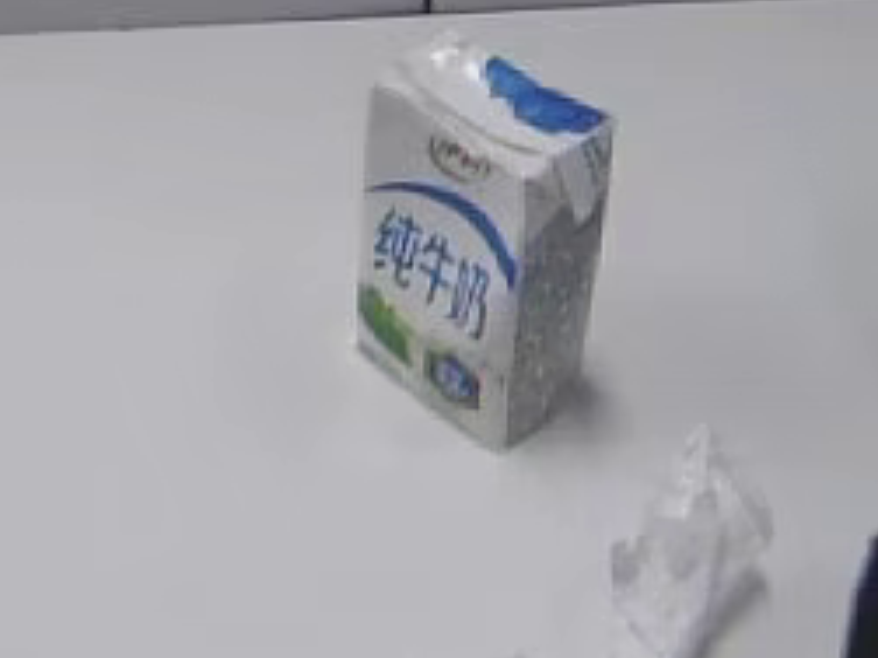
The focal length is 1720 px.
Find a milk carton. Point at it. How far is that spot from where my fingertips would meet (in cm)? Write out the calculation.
Where the fingertips would meet: at (350, 651), depth ≈ 12.0 cm
Milk carton: at (484, 166), depth ≈ 46.0 cm
Ahead = object depth - fingertip depth = 46.0 - 12.0 = 34.0 cm
Right of the fingertips ≈ 4.2 cm
Down from the fingertips ≈ -4.0 cm
Straight-line distance = √(ahead² + right² + down²) = √(34.0² + 4.2² + (-4.0)²) = 34.5 cm
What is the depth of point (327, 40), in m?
0.673
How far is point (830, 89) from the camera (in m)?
0.653
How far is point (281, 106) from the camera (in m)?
0.638
